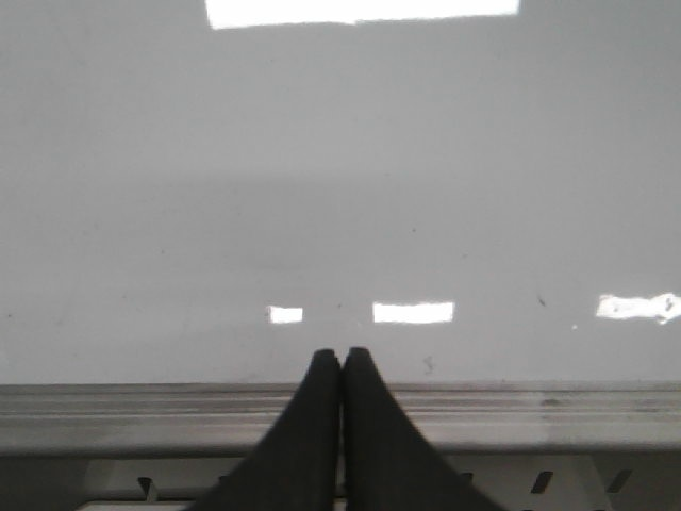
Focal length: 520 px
Only counting the approach direction, the rail at <553, 409> is forward of the fingertip plane by 1.3 inches.
With respect to the fingers, the rail at <553, 409> is located on the right.
Looking through the wrist camera, the vertical separation between the gripper's forward line and the rail at <553, 409> is 1.3 inches down.
